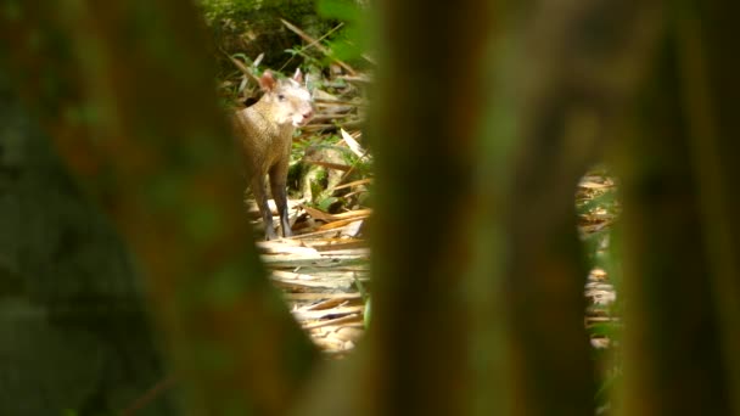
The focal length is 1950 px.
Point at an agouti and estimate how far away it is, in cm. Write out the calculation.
Position in the image: (273, 141)
Edge pixels: (265, 239), (280, 79)
Size in pixels = √((280 - 265)² + (239 - 79)²) = 161 px
True size ≈ 40.0 cm
Distance = focal length × true size / size in pixels = 1950 × 40.0 / 161 = 484.5 cm
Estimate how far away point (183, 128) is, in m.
2.074
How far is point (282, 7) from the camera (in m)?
5.538
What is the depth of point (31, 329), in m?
2.396
